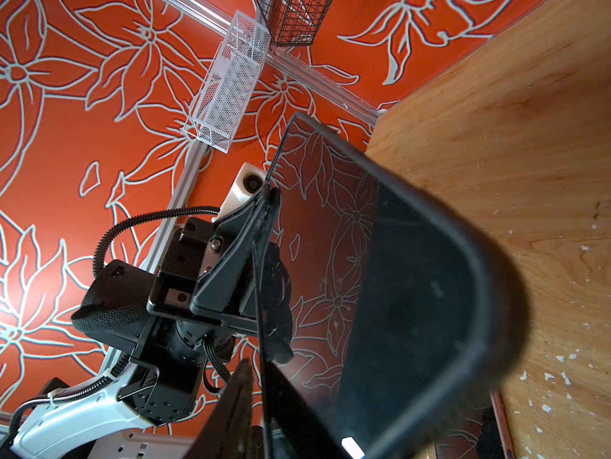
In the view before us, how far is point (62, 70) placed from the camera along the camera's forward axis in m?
0.573

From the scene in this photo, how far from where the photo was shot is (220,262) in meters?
0.161

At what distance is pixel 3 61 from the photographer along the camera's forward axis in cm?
53.8

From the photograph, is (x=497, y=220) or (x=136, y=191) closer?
(x=497, y=220)

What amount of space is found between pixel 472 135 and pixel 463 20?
0.736 ft

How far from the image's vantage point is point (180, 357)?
0.230 m

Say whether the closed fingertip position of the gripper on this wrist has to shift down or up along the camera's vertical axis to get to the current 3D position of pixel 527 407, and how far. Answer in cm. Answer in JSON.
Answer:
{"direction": "down", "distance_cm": 9.2}

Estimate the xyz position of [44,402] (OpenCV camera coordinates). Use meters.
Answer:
(-0.314, 0.193, 0.294)

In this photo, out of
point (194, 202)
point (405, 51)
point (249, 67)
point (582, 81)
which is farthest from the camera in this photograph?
point (194, 202)

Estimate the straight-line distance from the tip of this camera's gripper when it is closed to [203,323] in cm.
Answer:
11.6

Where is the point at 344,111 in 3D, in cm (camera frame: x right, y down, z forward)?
(11.7, -34.2, 79.5)

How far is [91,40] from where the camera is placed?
0.590 meters

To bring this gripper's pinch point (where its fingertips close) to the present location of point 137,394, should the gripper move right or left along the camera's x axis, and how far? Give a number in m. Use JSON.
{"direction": "left", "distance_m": 0.166}

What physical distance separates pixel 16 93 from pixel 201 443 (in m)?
0.874

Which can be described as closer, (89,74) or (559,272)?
(559,272)

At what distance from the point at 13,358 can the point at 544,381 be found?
37.32 inches

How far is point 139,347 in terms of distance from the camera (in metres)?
0.213

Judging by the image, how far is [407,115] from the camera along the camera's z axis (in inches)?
23.90

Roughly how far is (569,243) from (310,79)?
0.690 metres

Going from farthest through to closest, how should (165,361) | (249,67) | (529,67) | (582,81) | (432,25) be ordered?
(249,67) > (432,25) > (529,67) > (582,81) > (165,361)

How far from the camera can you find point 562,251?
25.0cm

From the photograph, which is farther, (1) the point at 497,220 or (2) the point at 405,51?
(2) the point at 405,51

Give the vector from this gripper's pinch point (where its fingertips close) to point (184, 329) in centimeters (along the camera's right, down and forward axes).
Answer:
(-9.1, 2.5, 10.4)

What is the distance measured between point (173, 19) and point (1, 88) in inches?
16.67

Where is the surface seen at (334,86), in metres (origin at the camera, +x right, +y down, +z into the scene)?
(0.083, -0.392, 0.753)

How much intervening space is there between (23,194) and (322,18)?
74.2 centimetres

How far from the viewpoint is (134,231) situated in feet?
2.046
